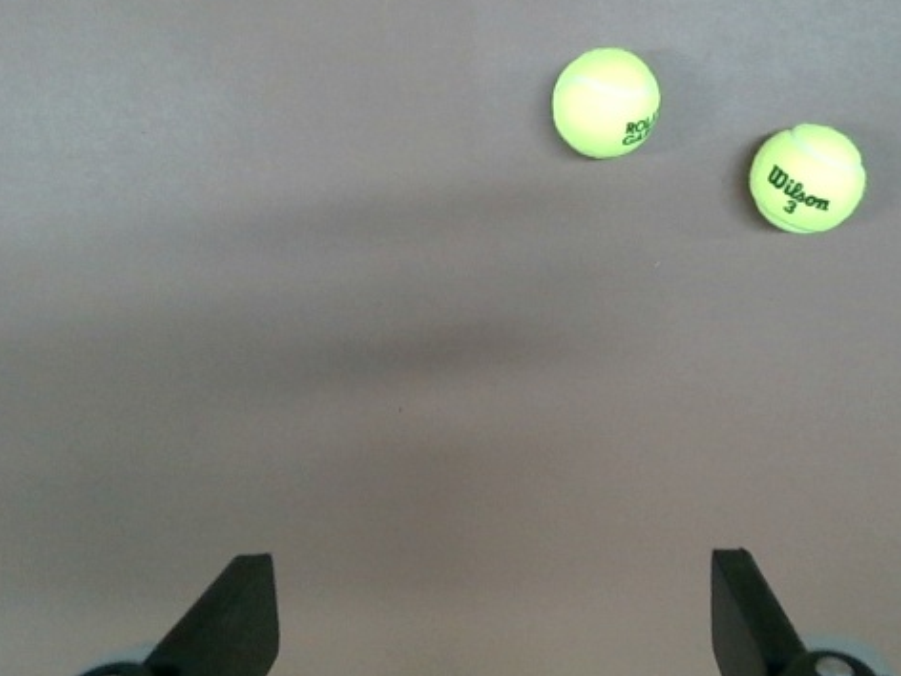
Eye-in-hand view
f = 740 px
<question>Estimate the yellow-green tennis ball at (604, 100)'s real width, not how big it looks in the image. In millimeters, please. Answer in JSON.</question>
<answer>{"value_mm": 65}</answer>
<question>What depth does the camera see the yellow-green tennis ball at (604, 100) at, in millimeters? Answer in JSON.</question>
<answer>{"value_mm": 439}</answer>
